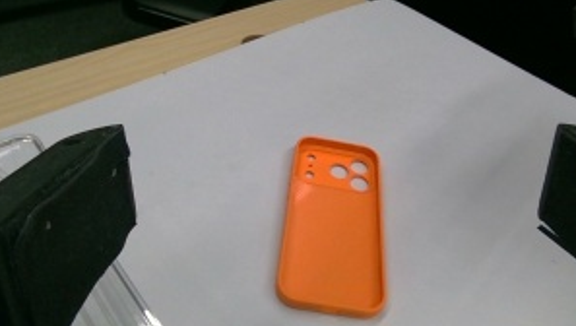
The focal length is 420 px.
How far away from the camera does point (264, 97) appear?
42.6 centimetres

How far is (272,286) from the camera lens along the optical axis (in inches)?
11.43

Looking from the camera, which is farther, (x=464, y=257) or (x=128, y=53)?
(x=128, y=53)

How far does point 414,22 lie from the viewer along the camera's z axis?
1.952 ft

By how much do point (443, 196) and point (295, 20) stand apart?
1.137 feet

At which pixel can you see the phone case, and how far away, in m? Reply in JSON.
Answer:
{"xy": [332, 226], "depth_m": 0.329}

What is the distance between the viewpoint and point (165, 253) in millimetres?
296

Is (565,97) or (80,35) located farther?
(80,35)

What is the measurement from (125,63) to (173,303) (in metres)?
0.296

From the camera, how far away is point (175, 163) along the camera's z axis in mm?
352

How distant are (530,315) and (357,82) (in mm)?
280

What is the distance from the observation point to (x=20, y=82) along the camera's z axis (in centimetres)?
42.0

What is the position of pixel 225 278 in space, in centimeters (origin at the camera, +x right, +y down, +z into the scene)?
(-4.1, 7.7, 29.0)

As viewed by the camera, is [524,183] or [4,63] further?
[4,63]

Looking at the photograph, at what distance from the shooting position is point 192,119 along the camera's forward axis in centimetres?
39.1

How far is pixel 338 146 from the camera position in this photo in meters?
0.381

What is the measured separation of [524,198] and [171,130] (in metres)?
0.328

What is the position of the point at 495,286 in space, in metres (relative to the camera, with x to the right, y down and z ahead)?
(0.156, 0.092, 0.312)
